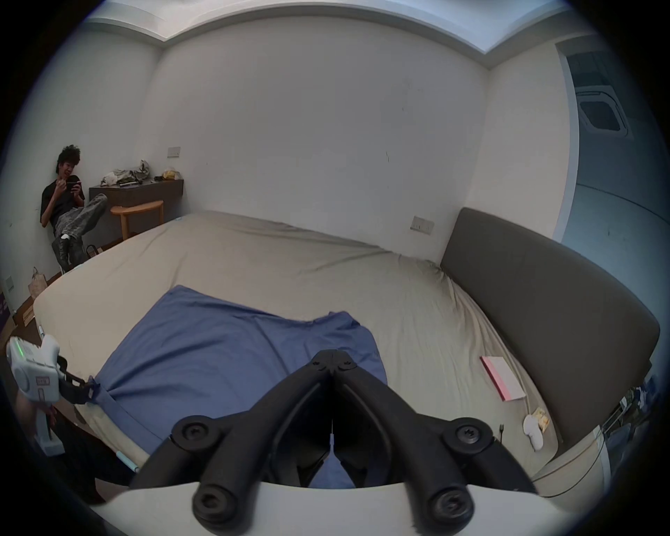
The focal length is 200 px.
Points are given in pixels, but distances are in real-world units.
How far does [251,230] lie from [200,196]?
0.734 metres

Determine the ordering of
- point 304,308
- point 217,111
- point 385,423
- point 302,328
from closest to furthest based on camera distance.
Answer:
point 385,423
point 302,328
point 304,308
point 217,111

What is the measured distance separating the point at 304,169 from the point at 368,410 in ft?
4.639

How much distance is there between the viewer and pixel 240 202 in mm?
1363

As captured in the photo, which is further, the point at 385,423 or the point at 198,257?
the point at 198,257

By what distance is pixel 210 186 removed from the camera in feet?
4.303

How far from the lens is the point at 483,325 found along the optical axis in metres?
0.738

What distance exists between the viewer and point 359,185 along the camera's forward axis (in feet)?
4.185

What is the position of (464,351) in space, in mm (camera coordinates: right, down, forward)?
(467, 300, 578)

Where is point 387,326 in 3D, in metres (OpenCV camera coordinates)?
(0.179, 0.197, 0.641)

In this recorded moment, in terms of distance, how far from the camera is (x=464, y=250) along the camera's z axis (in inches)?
44.39

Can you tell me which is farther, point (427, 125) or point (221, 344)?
point (427, 125)

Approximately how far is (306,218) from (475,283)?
1195mm

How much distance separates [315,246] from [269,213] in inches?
20.70

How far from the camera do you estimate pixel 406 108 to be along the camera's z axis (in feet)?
3.315

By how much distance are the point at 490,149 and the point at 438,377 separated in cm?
147.8

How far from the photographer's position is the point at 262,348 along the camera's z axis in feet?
1.461

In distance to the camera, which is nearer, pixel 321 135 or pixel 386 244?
pixel 321 135

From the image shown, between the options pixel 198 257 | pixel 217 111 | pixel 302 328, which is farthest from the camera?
pixel 217 111

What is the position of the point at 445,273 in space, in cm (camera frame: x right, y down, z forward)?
(80.7, 3.5, 130.7)

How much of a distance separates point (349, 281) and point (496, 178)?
3.801 ft

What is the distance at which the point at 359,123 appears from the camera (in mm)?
1091

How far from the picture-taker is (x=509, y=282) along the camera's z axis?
27.54 inches
